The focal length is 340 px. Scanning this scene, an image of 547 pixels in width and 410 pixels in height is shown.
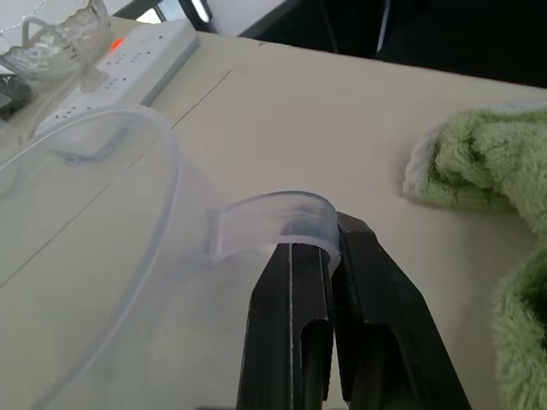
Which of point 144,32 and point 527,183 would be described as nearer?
point 527,183

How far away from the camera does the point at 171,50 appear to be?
0.356 metres

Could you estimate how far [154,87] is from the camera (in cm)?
33.9

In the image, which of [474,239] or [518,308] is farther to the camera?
[474,239]

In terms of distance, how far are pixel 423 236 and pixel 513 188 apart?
4.5 cm

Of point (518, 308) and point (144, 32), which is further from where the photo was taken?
point (144, 32)

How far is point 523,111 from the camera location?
131 millimetres

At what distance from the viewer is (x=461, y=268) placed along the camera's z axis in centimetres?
13.9

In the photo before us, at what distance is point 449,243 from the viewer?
148 millimetres

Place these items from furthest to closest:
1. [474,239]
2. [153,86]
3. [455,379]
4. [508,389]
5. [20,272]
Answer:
[153,86] → [20,272] → [474,239] → [508,389] → [455,379]

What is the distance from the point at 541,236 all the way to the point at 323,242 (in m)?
0.088

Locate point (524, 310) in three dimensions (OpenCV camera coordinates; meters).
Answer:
(0.079, 0.033, 0.102)

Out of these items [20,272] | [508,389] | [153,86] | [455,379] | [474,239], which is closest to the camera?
[455,379]

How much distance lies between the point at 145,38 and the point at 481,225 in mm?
371

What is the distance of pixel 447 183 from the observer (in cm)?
15.2

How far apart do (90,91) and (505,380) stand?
371 mm

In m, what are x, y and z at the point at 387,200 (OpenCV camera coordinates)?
(0.061, -0.002, 0.172)

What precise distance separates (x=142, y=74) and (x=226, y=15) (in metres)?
0.641

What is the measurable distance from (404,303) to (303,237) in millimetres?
24

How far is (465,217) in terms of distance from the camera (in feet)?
0.495

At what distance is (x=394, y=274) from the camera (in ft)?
0.213

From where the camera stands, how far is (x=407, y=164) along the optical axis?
0.173 metres

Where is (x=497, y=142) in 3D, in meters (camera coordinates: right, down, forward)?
(0.087, -0.024, 0.127)
